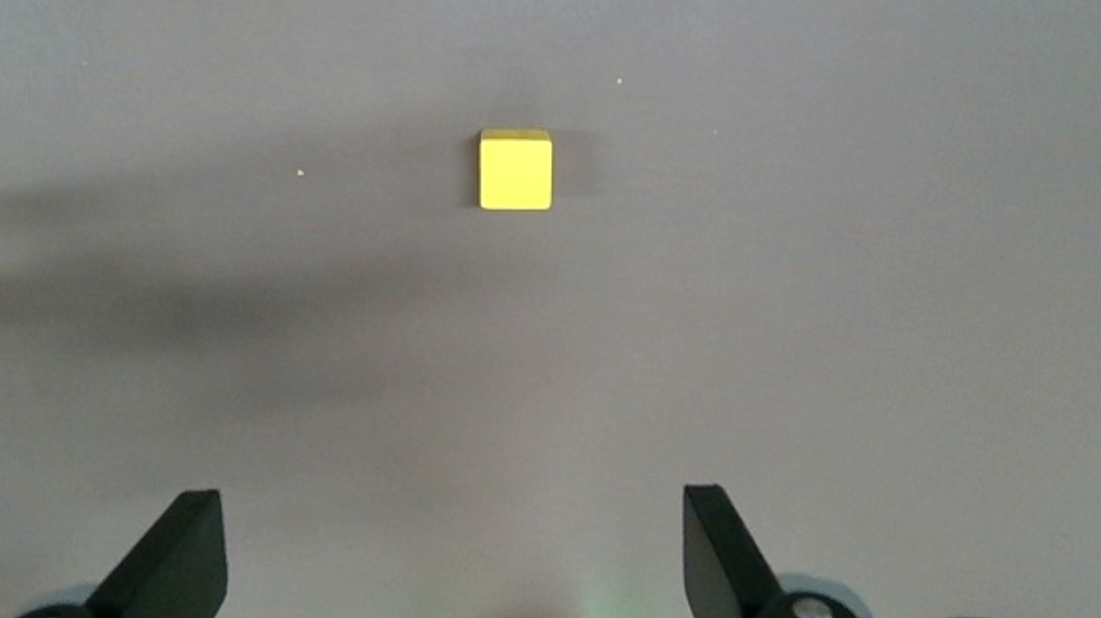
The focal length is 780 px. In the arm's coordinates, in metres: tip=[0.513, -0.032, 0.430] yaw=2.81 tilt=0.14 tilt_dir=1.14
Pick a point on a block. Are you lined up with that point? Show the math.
Block: pixel (516, 156)
Going straight down, the gripper lands at: (491, 165)
Gap right in the picture ≈ 0.017 m
Gap up in the picture ≈ 0.006 m
Picture right, in the arm's axes = (cos(yaw), sin(yaw)) = (cos(2.81), sin(2.81)) = (-0.946, 0.326)
Picture up, in the arm's axes = (-sin(yaw), cos(yaw)) = (-0.326, -0.946)
Move = gap right × picture right + gap up × picture up = 0.017 × (-0.946, 0.326) + 0.006 × (-0.326, -0.946) = (-0.018, 0.000) m
Goal = tip + move = (0.513, -0.032) + (-0.018, 0.000) = (0.495, -0.032) m
Distance to move = √((-0.018)² + 0.000²) = 0.018 m
Lined up (within 0.02 m)? 0.018 < 0.02, so yes
